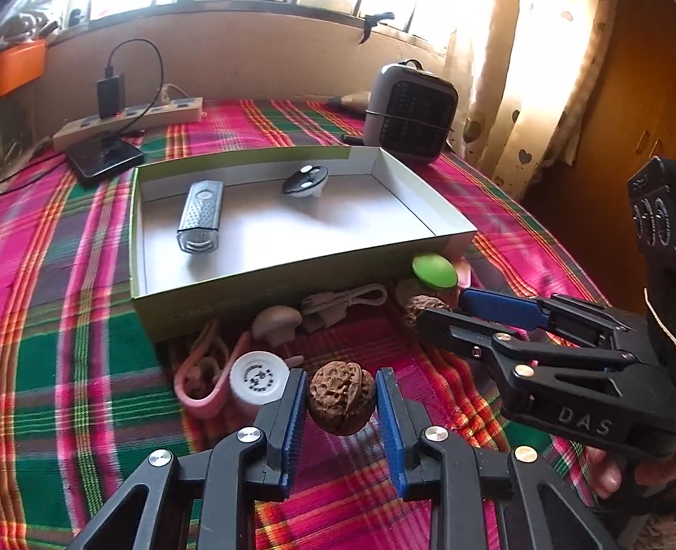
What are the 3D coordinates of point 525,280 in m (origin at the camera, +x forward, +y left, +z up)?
(0.260, -0.189, -0.002)

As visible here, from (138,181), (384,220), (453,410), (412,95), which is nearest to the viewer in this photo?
(453,410)

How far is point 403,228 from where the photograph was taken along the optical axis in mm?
262

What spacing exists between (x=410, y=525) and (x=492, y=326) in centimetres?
10.0

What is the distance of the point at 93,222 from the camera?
0.188 m

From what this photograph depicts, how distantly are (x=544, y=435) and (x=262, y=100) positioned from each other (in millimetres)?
658

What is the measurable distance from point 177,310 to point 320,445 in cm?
9.4

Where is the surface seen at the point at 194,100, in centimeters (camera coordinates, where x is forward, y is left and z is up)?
(38.4, 22.9, 28.6)

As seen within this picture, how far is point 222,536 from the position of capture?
0.125 ft

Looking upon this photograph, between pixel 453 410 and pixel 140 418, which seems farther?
pixel 453 410

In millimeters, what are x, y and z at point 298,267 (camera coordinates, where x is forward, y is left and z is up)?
(153, 20, 4)

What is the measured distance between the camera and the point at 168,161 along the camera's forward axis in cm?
20.5

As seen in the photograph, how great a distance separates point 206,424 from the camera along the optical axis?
0.376ft

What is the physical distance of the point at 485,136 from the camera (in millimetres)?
514

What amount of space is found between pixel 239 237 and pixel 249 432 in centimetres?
15.6

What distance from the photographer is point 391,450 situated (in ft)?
0.246

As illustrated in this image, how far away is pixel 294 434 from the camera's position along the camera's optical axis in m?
0.080

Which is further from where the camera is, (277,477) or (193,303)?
(193,303)

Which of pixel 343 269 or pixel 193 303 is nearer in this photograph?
pixel 193 303

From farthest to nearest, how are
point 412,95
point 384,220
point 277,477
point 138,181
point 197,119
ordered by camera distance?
point 197,119, point 412,95, point 384,220, point 138,181, point 277,477

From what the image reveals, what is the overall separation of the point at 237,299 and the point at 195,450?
0.078m

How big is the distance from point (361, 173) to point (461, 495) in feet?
1.028

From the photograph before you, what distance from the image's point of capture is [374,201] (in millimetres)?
283
